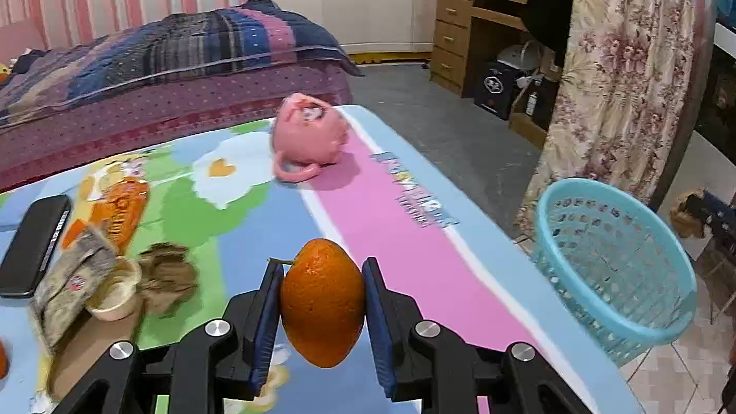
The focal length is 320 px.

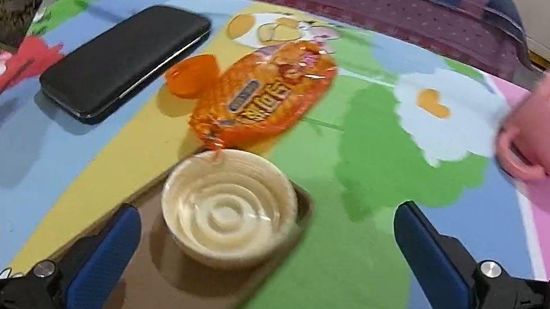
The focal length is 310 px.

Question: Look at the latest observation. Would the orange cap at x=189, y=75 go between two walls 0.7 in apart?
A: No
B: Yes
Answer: A

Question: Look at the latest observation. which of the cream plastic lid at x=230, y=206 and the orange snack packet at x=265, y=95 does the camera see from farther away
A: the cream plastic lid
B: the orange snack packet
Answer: B

